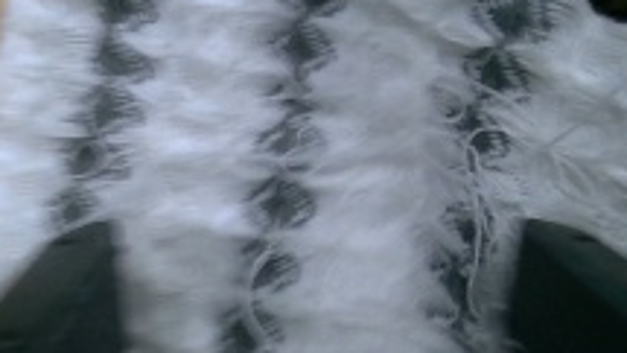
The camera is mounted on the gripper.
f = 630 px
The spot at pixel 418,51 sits 5.5 in from the camera.
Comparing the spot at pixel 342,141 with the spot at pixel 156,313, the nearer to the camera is the spot at pixel 156,313.
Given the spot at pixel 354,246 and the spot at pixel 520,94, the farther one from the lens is the spot at pixel 520,94.
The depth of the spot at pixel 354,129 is 4.9 in.
